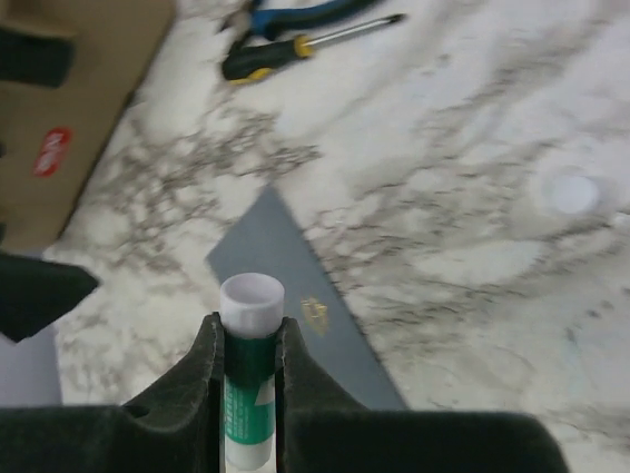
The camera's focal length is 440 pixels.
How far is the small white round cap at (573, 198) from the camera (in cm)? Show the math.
Actual size ≈ 1.9 cm
Opposite edges: (573, 176), (573, 214)
Apparent size = 214 − 176 = 38 px
Distance from the camera = focal length × actual size ÷ apparent size = 440 × 1.9 ÷ 38 = 22.0 cm
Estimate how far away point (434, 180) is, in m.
0.28
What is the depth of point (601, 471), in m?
0.24
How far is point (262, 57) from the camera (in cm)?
33.6
